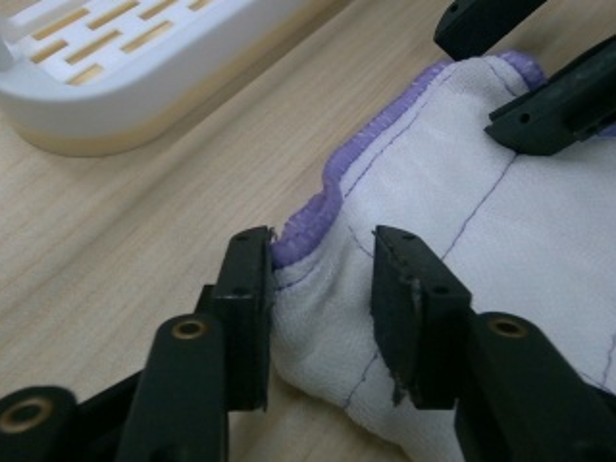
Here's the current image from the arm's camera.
Tell me the distance between the camera and pixel (97,359). Measure in mm.
=> around 102 mm
Please identify which of pixel (224,328) and pixel (16,262) is nearest the camera.
=> pixel (224,328)
Estimate, in the real 3D scene, the distance from pixel (264,360) to pixel (478,118). Measure in mm.
=> around 102 mm
Pixel (170,280) is how far from the camera, in mm?
=> around 114 mm
What is the distance between pixel (224,328) and pixel (231,27), measured point to point, in mm?
=> around 108 mm
If I'm looking through this camera, how far away is pixel (231,27), in mm?
=> around 135 mm
Is pixel (478,118) farther from the camera than pixel (264,360), or is it the other way around?
=> pixel (478,118)
